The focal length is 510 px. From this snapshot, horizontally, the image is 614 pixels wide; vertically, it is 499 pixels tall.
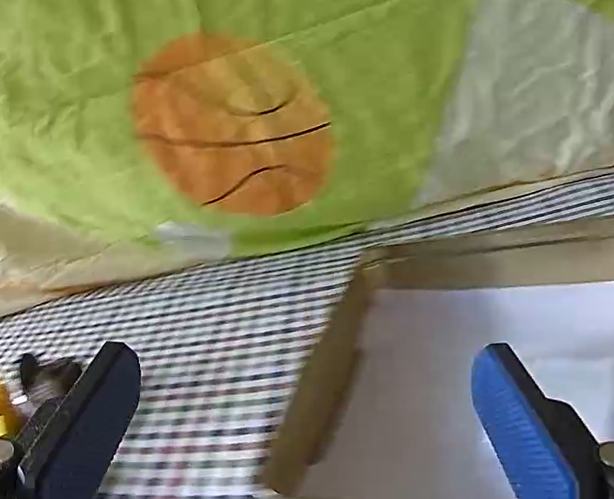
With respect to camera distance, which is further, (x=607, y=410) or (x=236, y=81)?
(x=236, y=81)

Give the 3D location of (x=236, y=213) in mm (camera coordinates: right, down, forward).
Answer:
(-59, -30, 422)

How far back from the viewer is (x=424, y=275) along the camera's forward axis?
1.041ft

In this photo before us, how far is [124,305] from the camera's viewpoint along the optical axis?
1.462ft

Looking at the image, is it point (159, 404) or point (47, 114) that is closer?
point (159, 404)

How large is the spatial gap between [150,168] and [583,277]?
0.337m

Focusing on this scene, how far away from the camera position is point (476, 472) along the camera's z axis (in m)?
0.192

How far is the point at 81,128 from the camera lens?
389 mm

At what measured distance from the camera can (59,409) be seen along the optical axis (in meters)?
0.086

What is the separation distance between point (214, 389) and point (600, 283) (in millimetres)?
251

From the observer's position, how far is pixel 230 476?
0.768ft

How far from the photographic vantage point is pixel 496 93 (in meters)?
0.391

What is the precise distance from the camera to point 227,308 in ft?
1.309

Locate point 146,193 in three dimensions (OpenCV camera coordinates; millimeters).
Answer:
(-136, -46, 414)

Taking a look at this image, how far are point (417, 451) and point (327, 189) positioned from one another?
0.250 metres

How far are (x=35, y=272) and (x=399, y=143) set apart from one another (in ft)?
1.237

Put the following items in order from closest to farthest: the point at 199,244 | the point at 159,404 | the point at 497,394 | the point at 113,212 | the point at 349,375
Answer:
1. the point at 497,394
2. the point at 349,375
3. the point at 159,404
4. the point at 113,212
5. the point at 199,244
